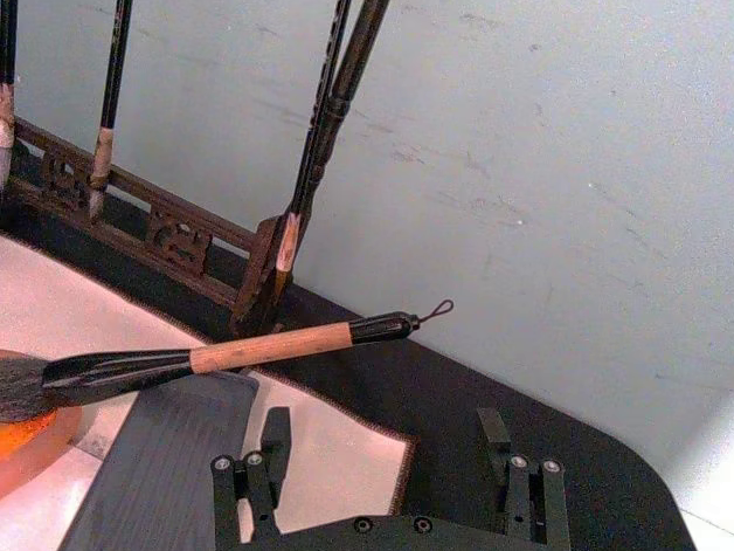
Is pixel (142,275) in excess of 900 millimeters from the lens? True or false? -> false
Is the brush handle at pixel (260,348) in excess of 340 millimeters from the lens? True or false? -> false
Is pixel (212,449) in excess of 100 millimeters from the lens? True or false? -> true
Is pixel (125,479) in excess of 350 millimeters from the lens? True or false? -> false
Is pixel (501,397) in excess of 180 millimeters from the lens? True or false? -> true
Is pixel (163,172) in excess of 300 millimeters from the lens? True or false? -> true
